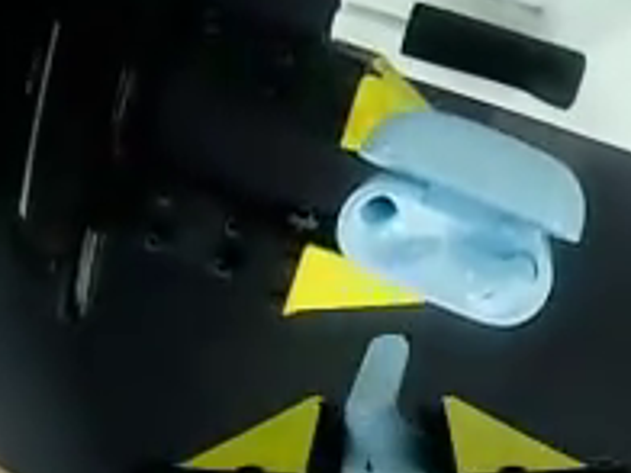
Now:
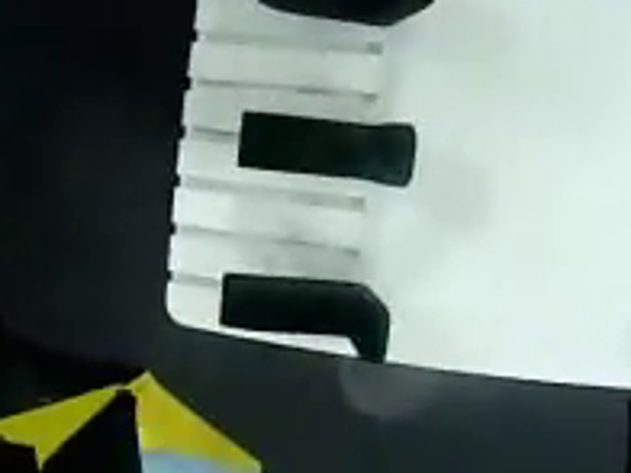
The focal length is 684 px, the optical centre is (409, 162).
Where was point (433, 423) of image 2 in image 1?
hidden
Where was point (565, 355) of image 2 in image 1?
out of view
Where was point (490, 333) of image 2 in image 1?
out of view
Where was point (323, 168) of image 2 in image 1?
out of view
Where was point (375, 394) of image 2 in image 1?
hidden
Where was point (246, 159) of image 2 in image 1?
out of view
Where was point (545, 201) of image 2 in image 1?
out of view
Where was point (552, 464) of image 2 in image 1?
out of view
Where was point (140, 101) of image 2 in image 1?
out of view
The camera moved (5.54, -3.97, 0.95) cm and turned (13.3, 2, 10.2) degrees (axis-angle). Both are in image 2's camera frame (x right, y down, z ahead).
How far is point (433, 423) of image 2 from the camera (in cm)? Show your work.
Same point in image 1: hidden, so can't triangulate
Depth by eye: about 25.8 cm
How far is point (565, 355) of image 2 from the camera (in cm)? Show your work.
Same point in image 1: out of view, so can't triangulate
Depth by eye: about 24.6 cm
